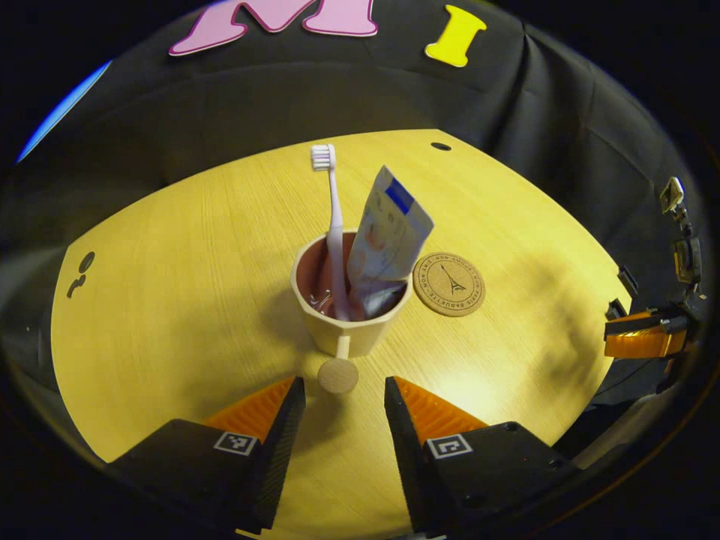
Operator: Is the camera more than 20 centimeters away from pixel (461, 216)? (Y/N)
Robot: Y
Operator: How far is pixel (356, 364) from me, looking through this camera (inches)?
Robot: 8.3 inches
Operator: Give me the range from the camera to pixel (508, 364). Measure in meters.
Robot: 0.217 meters
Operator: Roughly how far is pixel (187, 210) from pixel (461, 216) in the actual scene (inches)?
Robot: 17.6 inches
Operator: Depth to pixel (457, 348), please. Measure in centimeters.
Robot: 22.6 centimeters
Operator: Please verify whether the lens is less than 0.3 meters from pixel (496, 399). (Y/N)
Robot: Y
